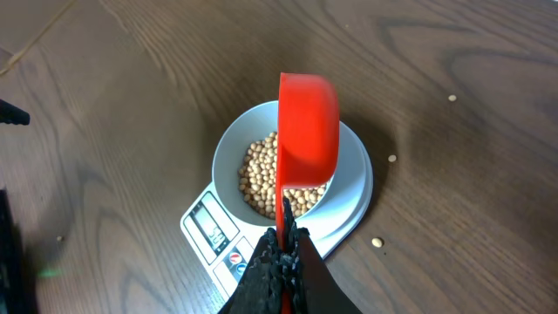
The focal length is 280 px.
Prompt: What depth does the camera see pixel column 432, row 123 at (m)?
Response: 0.295 metres

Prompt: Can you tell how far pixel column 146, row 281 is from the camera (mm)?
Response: 357 millimetres

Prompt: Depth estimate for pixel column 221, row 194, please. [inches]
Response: 10.4 inches

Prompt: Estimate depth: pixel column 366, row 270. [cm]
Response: 27.2 centimetres

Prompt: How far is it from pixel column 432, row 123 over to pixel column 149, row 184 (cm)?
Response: 37.4 centimetres

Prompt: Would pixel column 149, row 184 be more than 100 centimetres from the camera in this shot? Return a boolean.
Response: False

